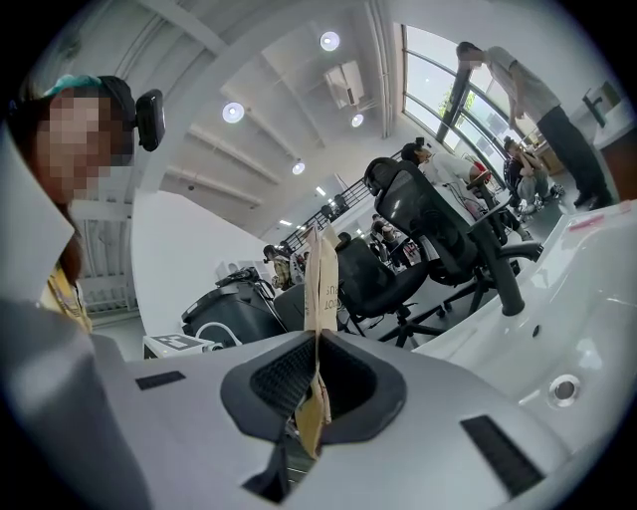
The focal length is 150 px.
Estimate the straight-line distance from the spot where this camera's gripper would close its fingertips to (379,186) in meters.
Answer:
0.90

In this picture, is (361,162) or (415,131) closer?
(415,131)

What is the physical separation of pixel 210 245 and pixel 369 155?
603.4 cm

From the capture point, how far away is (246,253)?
3038 millimetres

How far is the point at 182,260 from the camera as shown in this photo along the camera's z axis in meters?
1.75

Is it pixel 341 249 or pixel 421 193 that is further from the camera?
pixel 341 249

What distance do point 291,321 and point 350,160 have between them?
6142mm

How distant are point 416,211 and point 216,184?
598.7 centimetres

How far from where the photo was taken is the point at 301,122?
4.06 m

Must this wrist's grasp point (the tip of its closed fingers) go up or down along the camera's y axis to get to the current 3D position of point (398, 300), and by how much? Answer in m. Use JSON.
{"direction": "down", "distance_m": 0.186}

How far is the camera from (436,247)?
0.68 metres

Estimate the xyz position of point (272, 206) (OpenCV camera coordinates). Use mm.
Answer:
(-2047, -2103, 6167)

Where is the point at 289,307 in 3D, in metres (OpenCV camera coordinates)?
(-0.202, 0.344, 0.958)

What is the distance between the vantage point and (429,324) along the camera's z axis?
93.4 centimetres

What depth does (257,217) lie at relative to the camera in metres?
6.41

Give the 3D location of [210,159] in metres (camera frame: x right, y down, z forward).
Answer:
(-3.485, -3.053, 3.709)

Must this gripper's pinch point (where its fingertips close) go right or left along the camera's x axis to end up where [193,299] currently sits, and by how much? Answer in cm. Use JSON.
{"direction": "left", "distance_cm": 166.3}

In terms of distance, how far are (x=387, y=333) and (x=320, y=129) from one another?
6.20m

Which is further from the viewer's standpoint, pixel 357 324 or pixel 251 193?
pixel 251 193

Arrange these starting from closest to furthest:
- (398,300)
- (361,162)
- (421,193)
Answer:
1. (421,193)
2. (398,300)
3. (361,162)

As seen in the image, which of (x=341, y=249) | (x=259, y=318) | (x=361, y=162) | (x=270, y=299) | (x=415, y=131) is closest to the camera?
(x=259, y=318)

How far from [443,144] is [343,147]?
355.7 cm

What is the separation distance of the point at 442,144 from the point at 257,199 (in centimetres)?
722.9

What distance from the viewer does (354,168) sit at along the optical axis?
5.34 meters

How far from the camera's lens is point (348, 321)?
0.98m

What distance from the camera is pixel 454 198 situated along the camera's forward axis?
1.918 ft

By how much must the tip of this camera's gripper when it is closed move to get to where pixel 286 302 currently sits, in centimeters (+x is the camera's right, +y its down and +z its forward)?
(-21.5, 25.8, 85.5)
